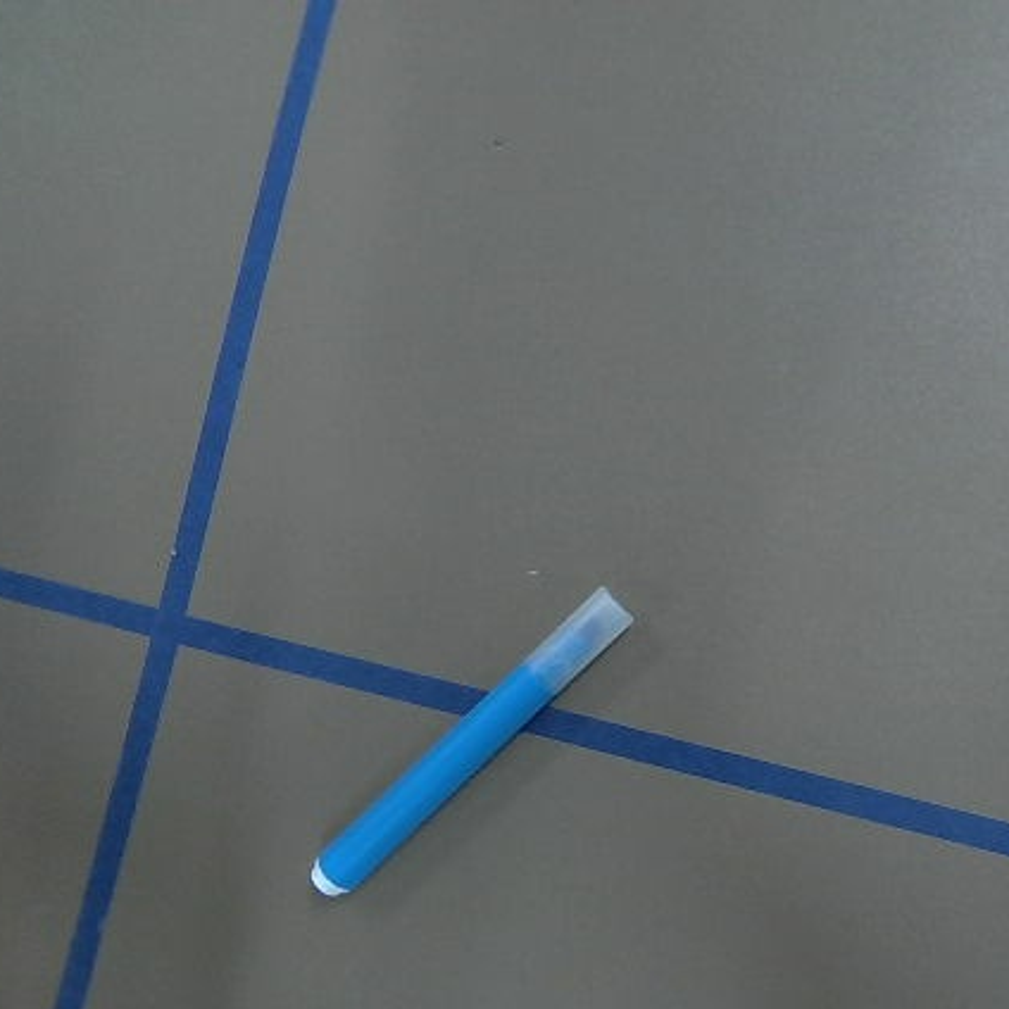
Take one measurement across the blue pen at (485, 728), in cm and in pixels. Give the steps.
Physical span ≈ 13.2 cm
Edges: (318, 889), (617, 603)
Apparent span = √((617 − 318)² + (889 − 603)²) = 414 px
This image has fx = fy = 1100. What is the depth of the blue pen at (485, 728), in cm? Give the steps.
Distance from the camera = focal length × physical span / apparent span = 1100 × 13.2 / 414 = 35.1 cm
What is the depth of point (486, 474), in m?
0.367
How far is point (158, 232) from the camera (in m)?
0.384
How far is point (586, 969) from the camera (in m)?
0.352
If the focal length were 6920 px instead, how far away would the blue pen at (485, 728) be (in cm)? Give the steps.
Distance from the camera = focal length × physical span / apparent span = 6920 × 13.2 / 414 = 220.6 cm
